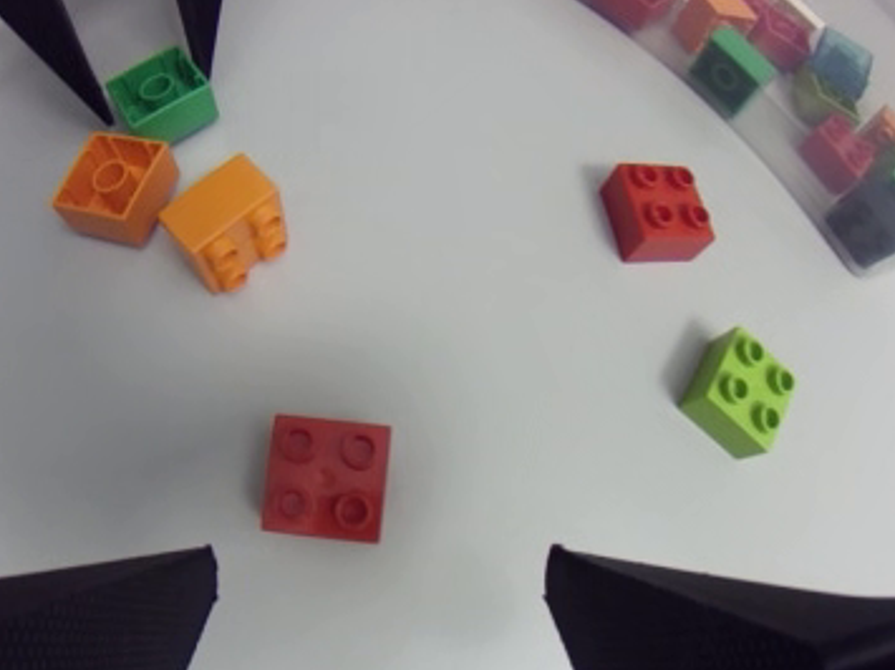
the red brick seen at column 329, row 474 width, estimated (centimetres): 3.2
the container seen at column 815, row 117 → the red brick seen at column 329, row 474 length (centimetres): 23.5
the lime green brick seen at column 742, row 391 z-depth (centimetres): 16.0
